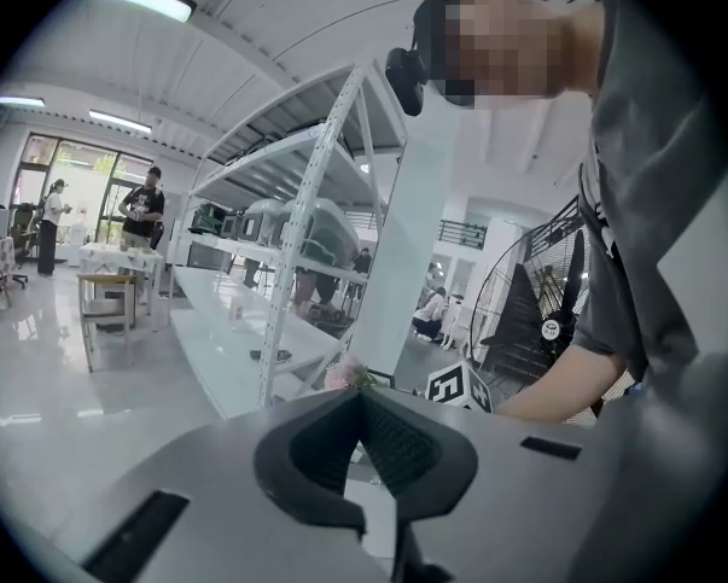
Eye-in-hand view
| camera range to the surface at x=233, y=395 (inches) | 30.4 |
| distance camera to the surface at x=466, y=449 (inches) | 1.7 |
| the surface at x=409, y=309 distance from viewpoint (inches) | 31.3 |
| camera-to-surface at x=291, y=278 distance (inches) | 19.5 |
